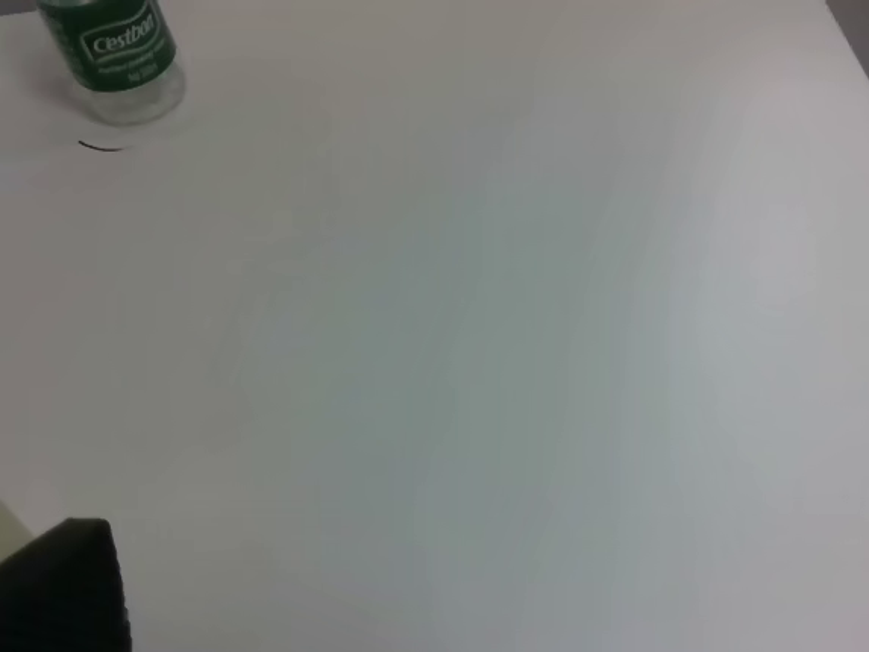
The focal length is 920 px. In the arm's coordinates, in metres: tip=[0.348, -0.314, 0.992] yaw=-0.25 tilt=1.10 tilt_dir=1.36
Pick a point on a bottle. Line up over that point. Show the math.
Bottle: at (111, 59)
Going straight down, the gripper lands: below the image
Offset right in the image ≈ -0.185 m
Offset up in the image ≈ 0.358 m
Image right, in the arm's axes = (cos(yaw), sin(yaw)) = (cos(-0.25), sin(-0.25)) = (0.969, -0.247)
Image up, in the arm's axes = (-sin(yaw), cos(yaw)) = (0.247, 0.969)
Move = offset right × image right + offset up × image up = -0.185 × (0.969, -0.247) + 0.358 × (0.247, 0.969) = (-0.091, 0.393) m
Target = tip + move = (0.348, -0.314) + (-0.091, 0.393) = (0.257, 0.079) m
Distance to move = √((-0.091)² + 0.393²) = 0.403 m
Lined up before moving (within 0.02 m)? 0.403 ≥ 0.02, so no
